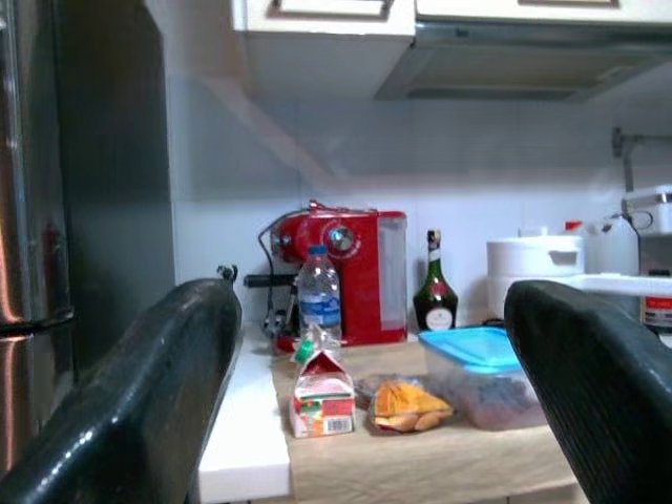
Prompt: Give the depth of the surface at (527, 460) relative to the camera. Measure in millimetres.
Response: 449 millimetres

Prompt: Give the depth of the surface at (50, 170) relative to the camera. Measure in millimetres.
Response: 403 millimetres

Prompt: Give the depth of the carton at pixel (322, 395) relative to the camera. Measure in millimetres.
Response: 468 millimetres

